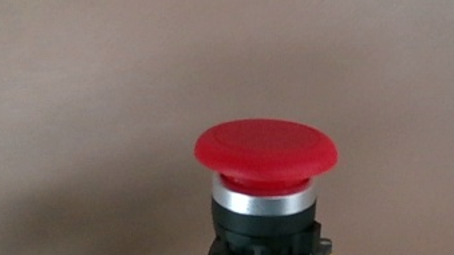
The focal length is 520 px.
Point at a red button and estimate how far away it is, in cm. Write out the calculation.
Position in the image: (261, 155)
Opposite edges: (197, 157), (336, 157)
Size in pixels = 336 − 197 = 139 px
Physical size ≈ 3.8 cm
Depth = focal length × physical size / size in pixels = 520 × 3.8 / 139 = 14.2 cm
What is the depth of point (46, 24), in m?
0.40
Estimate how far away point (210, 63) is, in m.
0.39
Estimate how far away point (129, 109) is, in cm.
40.7
